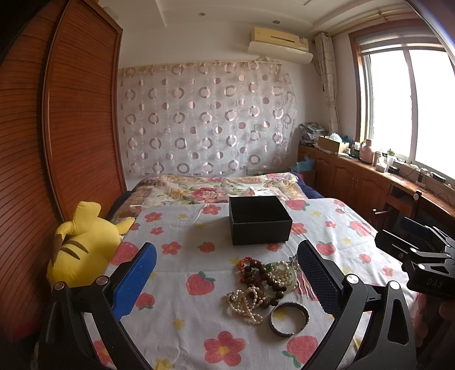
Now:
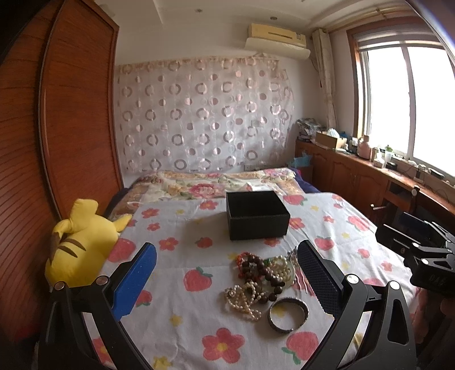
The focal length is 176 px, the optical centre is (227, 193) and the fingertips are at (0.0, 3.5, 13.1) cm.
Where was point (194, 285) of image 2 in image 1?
[196, 289]
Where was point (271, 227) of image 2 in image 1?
[273, 232]
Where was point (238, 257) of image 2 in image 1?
[240, 262]
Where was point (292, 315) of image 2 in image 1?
[293, 319]
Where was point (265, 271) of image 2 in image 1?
[267, 276]
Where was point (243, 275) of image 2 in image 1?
[245, 280]
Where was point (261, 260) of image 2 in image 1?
[263, 265]
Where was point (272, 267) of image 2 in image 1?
[273, 272]
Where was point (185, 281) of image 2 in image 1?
[188, 285]
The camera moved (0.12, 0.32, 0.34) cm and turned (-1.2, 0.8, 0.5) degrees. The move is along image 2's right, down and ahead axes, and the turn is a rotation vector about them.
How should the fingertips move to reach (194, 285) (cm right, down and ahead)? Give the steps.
Match in image 1: (196, 289)
Lens distortion: too large to triangulate
Estimated depth: about 25.5 cm
Right of the camera: about -5.4 cm
Down from the camera: about 15.0 cm
From the fingertips = (right, down, depth) - fingertips = (-5.4, 15.0, 25.5) - (0.0, 3.5, 13.1) = (-5.4, 11.5, 12.4) cm
Between the fingers? no
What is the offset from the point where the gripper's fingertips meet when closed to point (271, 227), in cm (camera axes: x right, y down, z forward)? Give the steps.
Match in image 1: (273, 232)
Lens distortion: small
Without the rotation = (273, 232) rotated by (1.2, -0.8, -0.5) degrees = (271, 228)
Shift in y = 228 - 227 = 1 px, too small to triangulate
Estimated depth: about 35.0 cm
Right of the camera: about 9.2 cm
Down from the camera: about 6.9 cm
From the fingertips = (right, down, depth) - fingertips = (9.2, 6.9, 35.0) - (0.0, 3.5, 13.1) = (9.2, 3.4, 21.9) cm
Between the fingers? no
